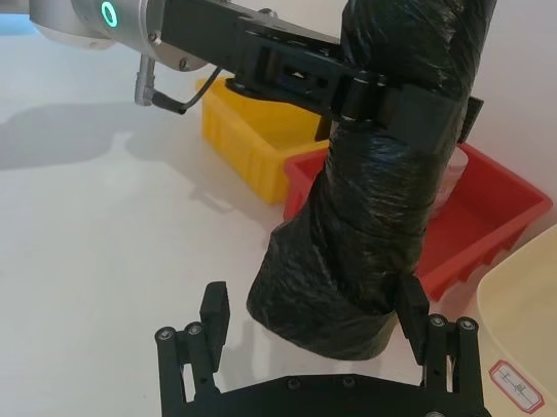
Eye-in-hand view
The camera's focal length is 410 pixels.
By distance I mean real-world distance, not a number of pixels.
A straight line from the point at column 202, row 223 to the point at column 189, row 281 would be 2.8 inches long.
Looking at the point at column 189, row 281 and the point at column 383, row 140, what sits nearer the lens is the point at column 383, row 140.
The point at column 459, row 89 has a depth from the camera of 4.9 inches.
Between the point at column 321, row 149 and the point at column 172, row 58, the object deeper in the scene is the point at column 321, row 149.
